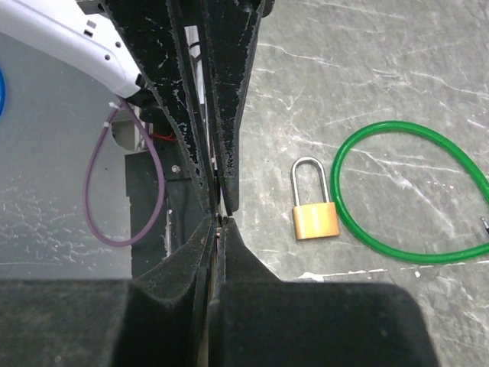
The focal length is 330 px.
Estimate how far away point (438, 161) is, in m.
0.457
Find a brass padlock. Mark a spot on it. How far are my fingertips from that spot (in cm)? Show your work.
Where the fingertips would meet: at (219, 223), depth ≈ 14.9 cm
Brass padlock: at (315, 215), depth ≈ 44.1 cm
Ahead = object depth - fingertip depth = 44.1 - 14.9 = 29.2 cm
Right of the fingertips ≈ 11.6 cm
Down from the fingertips ≈ 2.7 cm
Distance = √(ahead² + right² + down²) = √(29.2² + 11.6² + 2.7²) = 31.5 cm
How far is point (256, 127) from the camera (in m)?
0.498
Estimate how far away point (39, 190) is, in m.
0.509
